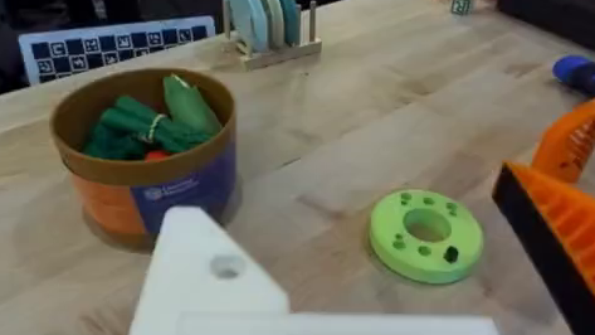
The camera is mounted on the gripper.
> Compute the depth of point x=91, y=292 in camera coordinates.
33.6cm
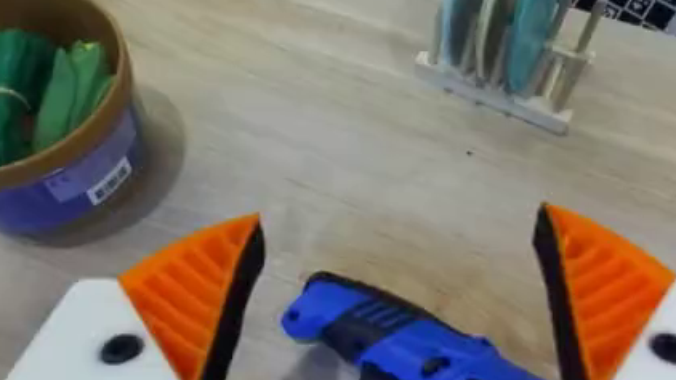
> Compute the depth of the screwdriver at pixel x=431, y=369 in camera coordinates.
31.3cm
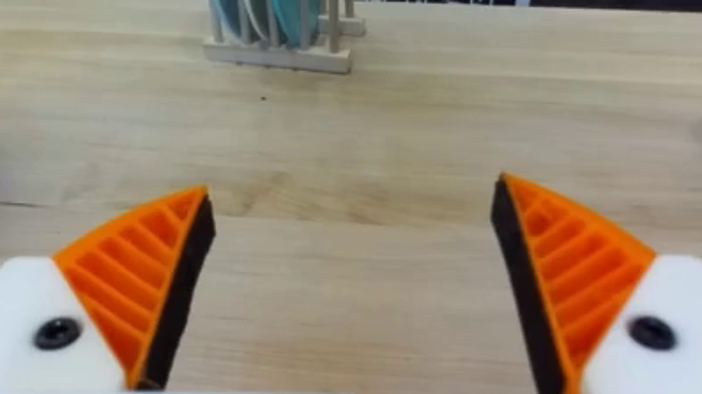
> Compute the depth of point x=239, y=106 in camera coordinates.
50.2cm
